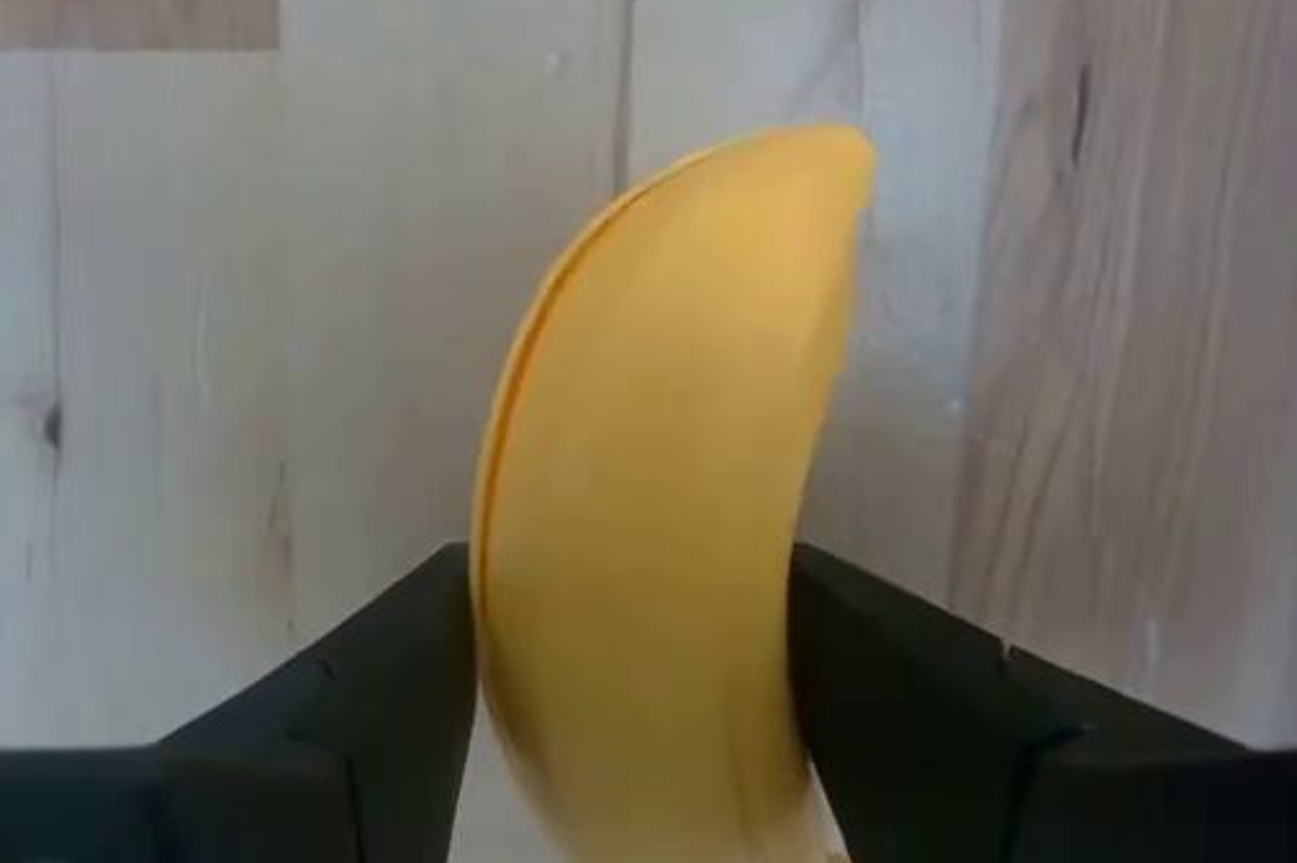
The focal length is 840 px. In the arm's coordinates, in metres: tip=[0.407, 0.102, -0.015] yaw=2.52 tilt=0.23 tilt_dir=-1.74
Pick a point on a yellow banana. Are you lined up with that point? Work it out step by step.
Yellow banana: at (663, 425)
Where the gripper would land: (631, 570)
Gap right in the picture ≈ 0.003 m
Gap up in the picture ≈ 0.022 m
Picture right, in the arm's axes = (cos(yaw), sin(yaw)) = (cos(2.52), sin(2.52)) = (-0.813, 0.582)
Picture up, in the arm's axes = (-sin(yaw), cos(yaw)) = (-0.582, -0.813)
Move = gap right × picture right + gap up × picture up = 0.003 × (-0.813, 0.582) + 0.022 × (-0.582, -0.813) = (-0.015, -0.016) m
New position = tip + move = (0.407, 0.102) + (-0.015, -0.016) = (0.392, 0.086) m
Distance to move = √((-0.015)² + (-0.016)²) = 0.022 m
Lined up (within 0.02 m)? 0.022 ≥ 0.02, so no
